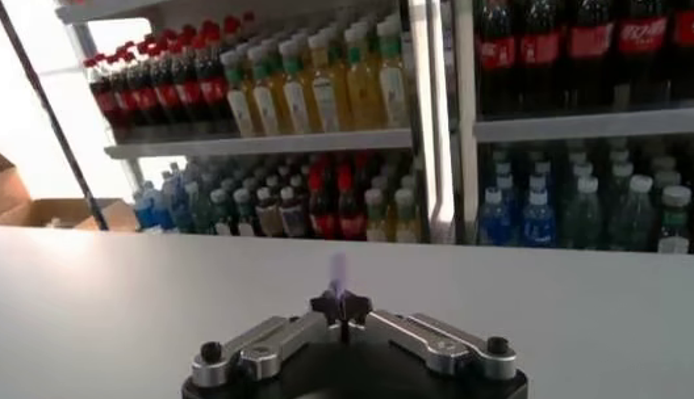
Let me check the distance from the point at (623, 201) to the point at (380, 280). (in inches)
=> about 26 inches
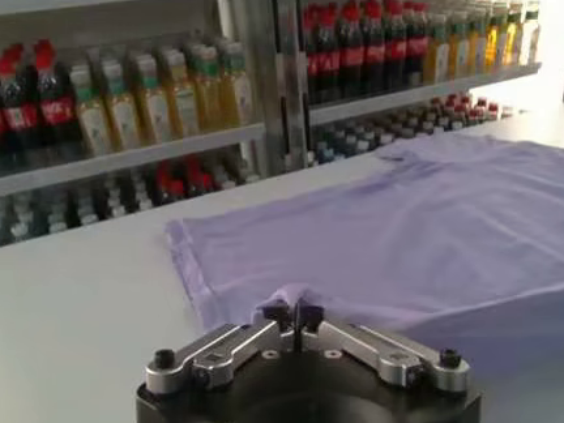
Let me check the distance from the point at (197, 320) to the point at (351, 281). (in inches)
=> about 5 inches
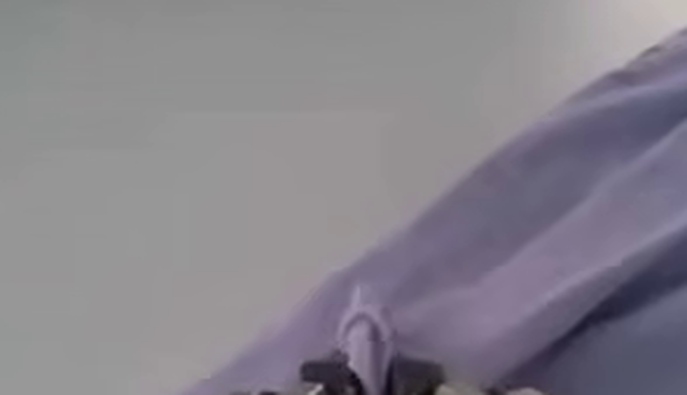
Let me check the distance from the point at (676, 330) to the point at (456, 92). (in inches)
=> about 7 inches
